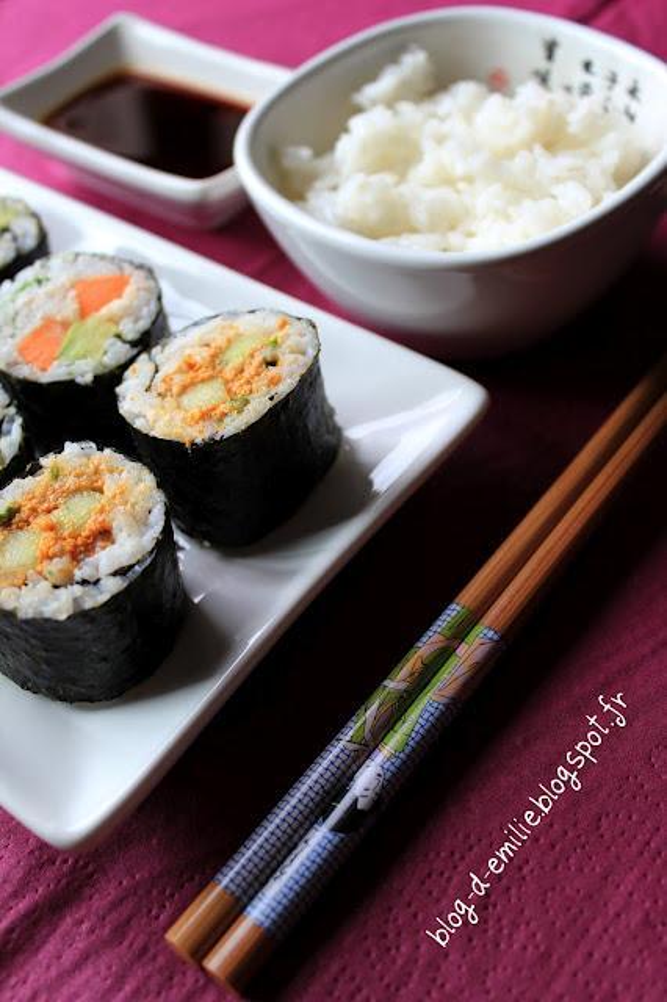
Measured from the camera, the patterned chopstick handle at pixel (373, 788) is 31 cm away.
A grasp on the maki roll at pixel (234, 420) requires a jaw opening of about 5 cm.
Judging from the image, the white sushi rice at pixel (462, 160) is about 9 cm long.
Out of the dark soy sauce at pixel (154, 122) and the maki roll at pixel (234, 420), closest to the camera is the maki roll.
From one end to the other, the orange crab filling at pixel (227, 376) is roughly 3 cm.
